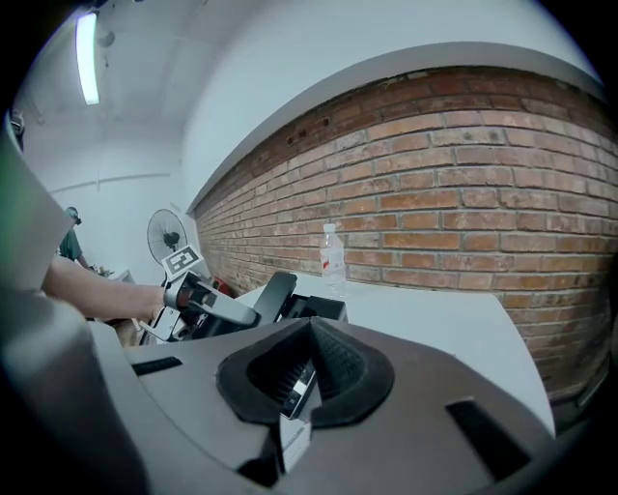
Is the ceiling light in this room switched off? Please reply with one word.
No

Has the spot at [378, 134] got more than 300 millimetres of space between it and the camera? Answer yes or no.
Yes

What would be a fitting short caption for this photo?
Wrist-camera view of a brick-walled workspace

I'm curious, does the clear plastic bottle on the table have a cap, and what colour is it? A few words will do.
Yes, a white cap

